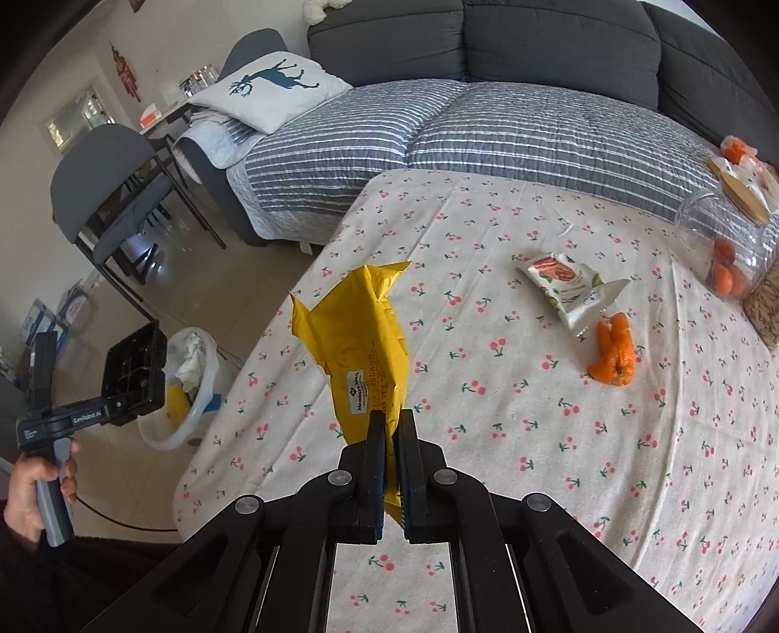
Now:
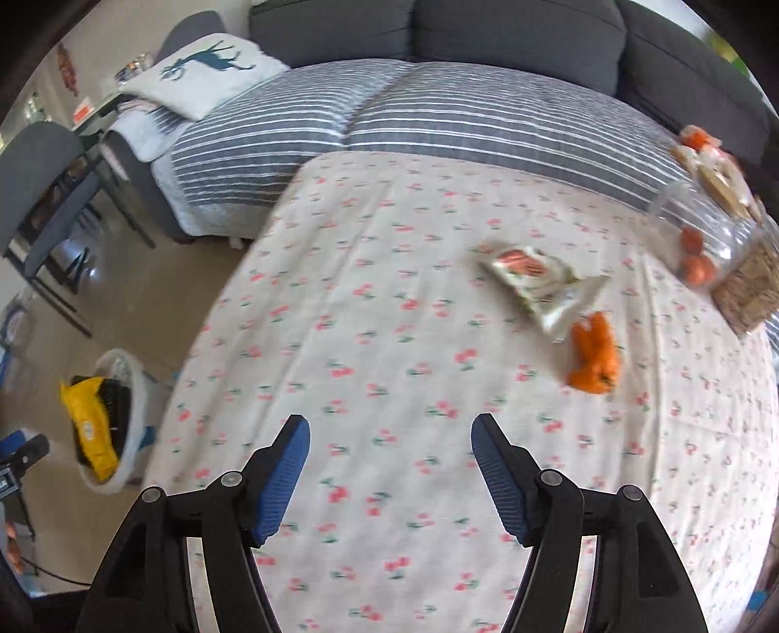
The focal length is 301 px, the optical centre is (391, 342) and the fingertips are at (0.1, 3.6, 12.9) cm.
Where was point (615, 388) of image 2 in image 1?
[632, 383]
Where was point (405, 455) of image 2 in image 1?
[438, 422]
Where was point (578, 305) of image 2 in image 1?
[600, 304]
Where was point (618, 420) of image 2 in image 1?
[633, 413]
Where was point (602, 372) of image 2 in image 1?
[618, 365]
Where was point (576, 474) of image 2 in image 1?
[589, 457]
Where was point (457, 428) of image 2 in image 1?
[485, 403]
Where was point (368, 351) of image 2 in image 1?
[416, 336]
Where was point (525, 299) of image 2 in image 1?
[553, 299]
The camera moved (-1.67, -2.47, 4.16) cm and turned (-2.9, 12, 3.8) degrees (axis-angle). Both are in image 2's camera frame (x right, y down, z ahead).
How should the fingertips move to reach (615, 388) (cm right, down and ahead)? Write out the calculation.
Match in image 1: (632, 383)
Lens distortion: too large to triangulate
Depth by eye ≈ 18.7 cm
Right of the camera ≈ 17.6 cm
Down from the camera ≈ 3.6 cm
Offset = (right, down, depth) - fingertips = (17.6, 3.6, 18.7) - (0.1, 3.6, 12.9) = (17.5, 0.0, 5.8) cm
If I closed now, would that point be between the fingertips? no
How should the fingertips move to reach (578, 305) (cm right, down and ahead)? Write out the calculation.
Match in image 1: (600, 304)
Lens distortion: too large to triangulate
Depth by eye ≈ 19.8 cm
Right of the camera ≈ 14.4 cm
Down from the camera ≈ -2.9 cm
Offset = (right, down, depth) - fingertips = (14.4, -2.9, 19.8) - (0.1, 3.6, 12.9) = (14.3, -6.5, 6.9) cm
If I closed now, would that point be between the fingertips? no
